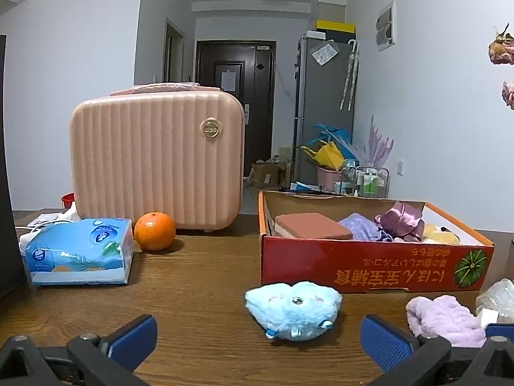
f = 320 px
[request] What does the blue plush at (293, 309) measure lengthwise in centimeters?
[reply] 8.4
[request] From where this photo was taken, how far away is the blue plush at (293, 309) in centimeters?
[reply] 27.5
